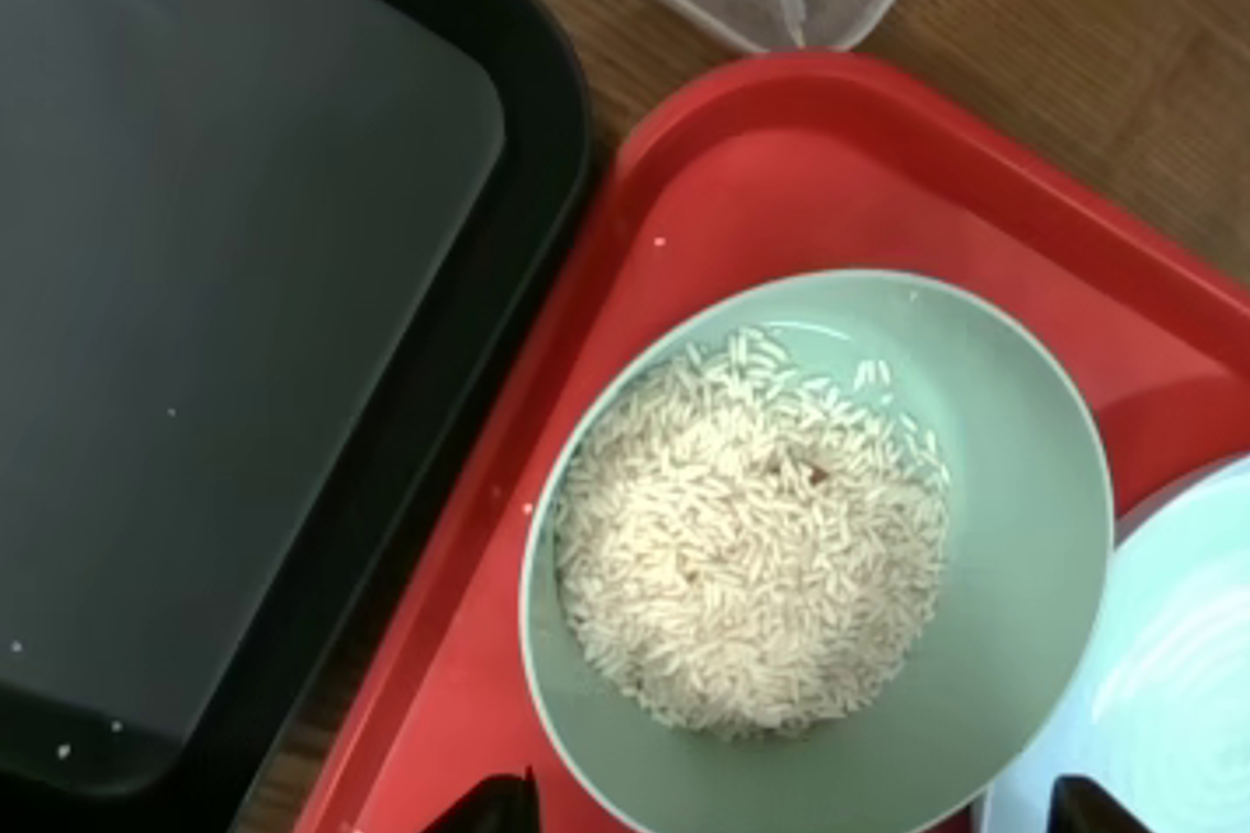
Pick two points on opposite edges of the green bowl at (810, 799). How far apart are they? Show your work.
Physical span ~ 11.9 cm
Edge pixels: (593, 791), (1038, 345)
Apparent span = sqrt((1038 - 593)**2 + (791 - 345)**2) = 630 px
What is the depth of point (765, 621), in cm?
24.4
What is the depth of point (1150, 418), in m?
0.284
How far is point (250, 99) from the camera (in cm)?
20.2
